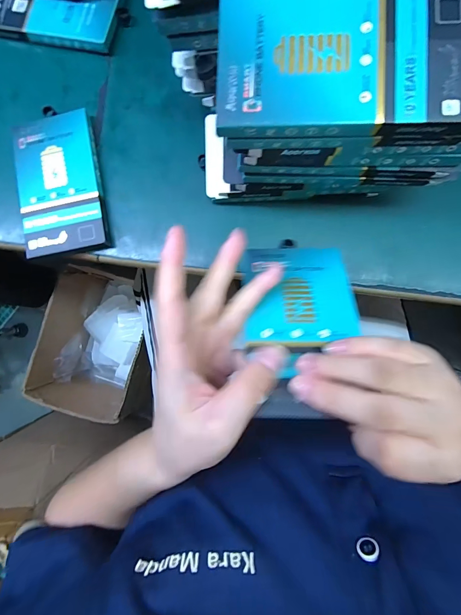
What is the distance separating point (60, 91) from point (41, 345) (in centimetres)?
53.3

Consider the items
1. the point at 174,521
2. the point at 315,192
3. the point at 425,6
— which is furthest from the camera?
the point at 315,192

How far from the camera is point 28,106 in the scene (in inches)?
11.16

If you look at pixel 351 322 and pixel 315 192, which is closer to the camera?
pixel 351 322

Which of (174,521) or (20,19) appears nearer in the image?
(174,521)

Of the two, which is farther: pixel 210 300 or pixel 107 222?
pixel 107 222

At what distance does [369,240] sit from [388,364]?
0.441 ft

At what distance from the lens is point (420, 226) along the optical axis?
0.922 ft

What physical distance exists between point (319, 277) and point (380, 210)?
96 mm

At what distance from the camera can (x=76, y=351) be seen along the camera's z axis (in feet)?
2.566

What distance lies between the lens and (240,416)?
182 millimetres

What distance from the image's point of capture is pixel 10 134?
0.280 meters

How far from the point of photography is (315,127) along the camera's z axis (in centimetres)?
16.8

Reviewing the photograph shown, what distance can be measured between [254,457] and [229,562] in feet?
0.219

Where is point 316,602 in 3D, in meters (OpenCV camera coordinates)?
(0.042, 0.147, 0.175)

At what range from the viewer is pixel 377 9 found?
0.532 feet

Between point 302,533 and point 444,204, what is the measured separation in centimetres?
27.5

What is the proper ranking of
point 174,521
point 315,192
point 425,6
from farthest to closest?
point 315,192, point 174,521, point 425,6

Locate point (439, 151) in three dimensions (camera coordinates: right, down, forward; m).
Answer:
(0.128, -0.098, 0.199)

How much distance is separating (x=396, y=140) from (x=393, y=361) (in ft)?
0.414

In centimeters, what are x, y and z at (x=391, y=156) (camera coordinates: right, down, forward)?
(10.3, -9.9, 20.5)

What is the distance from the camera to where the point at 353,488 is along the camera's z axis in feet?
0.741

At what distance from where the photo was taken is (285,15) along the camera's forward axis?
0.163m
